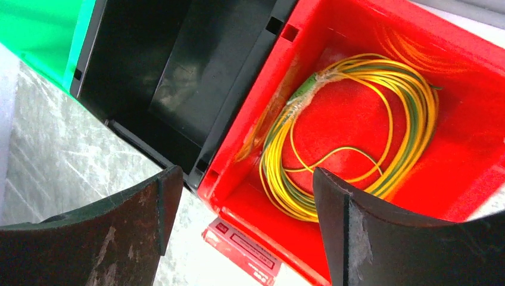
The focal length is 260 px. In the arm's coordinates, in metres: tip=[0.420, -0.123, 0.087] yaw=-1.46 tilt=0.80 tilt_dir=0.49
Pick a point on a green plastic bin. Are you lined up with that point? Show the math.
Green plastic bin: pixel (43, 24)
Where the gripper would land, going straight down: (275, 156)
Gap right in the image ~ -0.227 m
Gap up in the image ~ 0.116 m
Image right, in the arm's axes = (cos(yaw), sin(yaw)) = (cos(-1.46), sin(-1.46)) = (0.111, -0.994)
Image up, in the arm's axes = (-sin(yaw), cos(yaw)) = (0.994, 0.111)
Move = gap right * image right + gap up * image up = -0.227 * (0.111, -0.994) + 0.116 * (0.994, 0.111) = (0.090, 0.239) m
Target = tip + move = (0.420, -0.123) + (0.090, 0.239) = (0.510, 0.116) m
Distance to move = sqrt(0.090**2 + 0.239**2) = 0.255 m
Lined up (within 0.02 m)? 0.255 >= 0.02, so no
